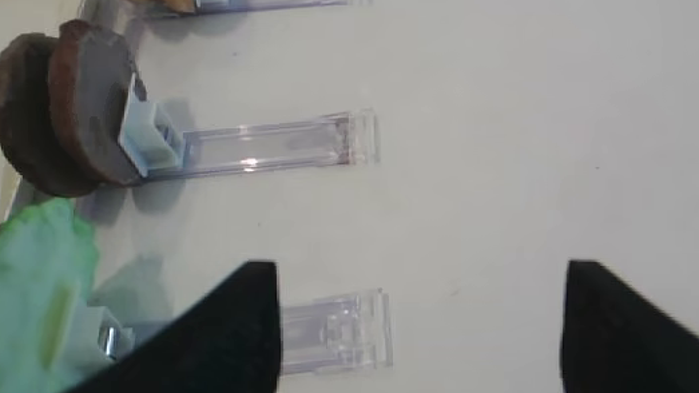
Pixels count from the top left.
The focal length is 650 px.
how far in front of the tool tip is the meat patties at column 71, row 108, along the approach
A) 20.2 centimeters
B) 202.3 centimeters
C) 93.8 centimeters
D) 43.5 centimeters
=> A
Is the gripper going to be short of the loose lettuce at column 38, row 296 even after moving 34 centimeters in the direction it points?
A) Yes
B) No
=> B
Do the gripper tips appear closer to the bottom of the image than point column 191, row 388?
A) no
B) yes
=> A
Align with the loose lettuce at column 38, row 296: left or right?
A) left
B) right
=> A
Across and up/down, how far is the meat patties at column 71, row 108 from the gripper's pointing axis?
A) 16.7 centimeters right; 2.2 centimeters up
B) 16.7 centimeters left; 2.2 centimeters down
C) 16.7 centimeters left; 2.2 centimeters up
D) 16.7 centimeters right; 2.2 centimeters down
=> B
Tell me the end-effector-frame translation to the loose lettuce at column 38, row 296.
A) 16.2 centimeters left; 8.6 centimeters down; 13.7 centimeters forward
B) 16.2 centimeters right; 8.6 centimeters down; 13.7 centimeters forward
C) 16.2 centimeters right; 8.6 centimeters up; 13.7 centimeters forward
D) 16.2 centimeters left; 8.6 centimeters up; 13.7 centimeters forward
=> A
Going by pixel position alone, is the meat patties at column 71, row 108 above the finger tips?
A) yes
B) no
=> A
